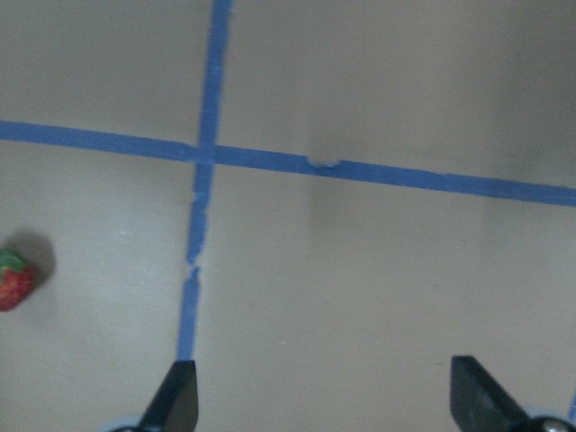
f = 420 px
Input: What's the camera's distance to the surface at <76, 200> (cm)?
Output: The camera is 22.7 cm from the surface at <76, 200>.
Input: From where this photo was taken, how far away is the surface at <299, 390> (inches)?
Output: The camera is 9.9 in from the surface at <299, 390>.
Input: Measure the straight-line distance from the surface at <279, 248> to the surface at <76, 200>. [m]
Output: approx 0.114 m
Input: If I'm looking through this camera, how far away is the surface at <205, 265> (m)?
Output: I'd say 0.235 m.
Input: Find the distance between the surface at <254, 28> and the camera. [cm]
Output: That's 20.8 cm.
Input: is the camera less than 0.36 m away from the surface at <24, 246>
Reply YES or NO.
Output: YES
